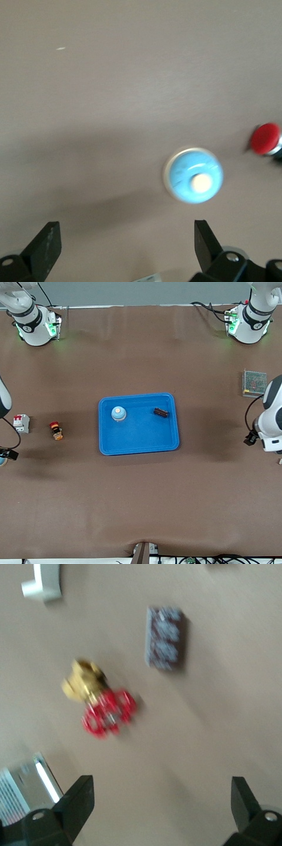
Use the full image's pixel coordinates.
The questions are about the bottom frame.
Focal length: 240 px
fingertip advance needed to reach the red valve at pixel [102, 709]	1.7 in
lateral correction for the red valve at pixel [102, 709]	Left
